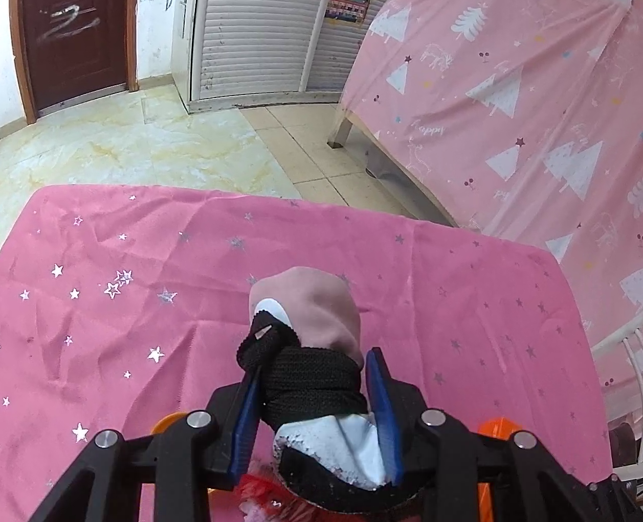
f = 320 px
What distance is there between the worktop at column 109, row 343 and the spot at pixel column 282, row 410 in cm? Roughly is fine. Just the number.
13
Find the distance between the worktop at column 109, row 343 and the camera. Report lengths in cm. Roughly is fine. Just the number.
15
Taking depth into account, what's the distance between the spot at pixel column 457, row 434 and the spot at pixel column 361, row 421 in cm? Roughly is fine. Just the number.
3
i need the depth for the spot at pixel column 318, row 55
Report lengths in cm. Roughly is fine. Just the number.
178
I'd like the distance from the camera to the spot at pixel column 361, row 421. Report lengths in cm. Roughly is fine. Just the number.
9
